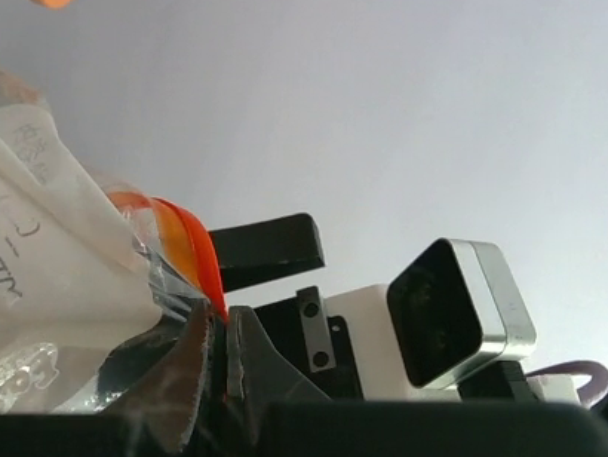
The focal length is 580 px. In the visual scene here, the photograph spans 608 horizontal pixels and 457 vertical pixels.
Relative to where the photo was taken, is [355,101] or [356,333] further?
[355,101]

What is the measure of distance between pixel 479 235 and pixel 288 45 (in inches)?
12.60

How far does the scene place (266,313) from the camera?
0.238 metres

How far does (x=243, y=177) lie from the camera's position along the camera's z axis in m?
0.674

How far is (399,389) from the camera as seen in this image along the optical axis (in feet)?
0.718

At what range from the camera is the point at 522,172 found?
70.7 cm

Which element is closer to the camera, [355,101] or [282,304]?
[282,304]

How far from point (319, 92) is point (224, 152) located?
12.4 centimetres

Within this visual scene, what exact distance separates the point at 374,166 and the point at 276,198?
0.118 m

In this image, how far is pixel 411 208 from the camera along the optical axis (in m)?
0.706

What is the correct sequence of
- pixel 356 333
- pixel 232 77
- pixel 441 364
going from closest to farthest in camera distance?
1. pixel 441 364
2. pixel 356 333
3. pixel 232 77

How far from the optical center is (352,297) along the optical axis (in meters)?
0.237

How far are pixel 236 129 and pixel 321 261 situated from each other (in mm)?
449

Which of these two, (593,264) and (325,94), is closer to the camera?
(325,94)

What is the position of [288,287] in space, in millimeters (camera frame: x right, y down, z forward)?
(-20, 69, 690)

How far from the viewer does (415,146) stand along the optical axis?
2.238 ft

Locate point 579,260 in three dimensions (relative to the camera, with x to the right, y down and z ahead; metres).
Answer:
(0.337, 0.040, 0.756)

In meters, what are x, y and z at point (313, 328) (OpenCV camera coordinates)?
(0.003, 0.038, 0.223)

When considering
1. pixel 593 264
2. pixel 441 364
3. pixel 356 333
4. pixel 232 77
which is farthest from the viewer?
pixel 593 264

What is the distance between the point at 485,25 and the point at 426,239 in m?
0.245

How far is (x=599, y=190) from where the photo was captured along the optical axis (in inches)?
28.60

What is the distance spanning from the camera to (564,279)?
30.07 inches

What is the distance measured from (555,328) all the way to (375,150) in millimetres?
348
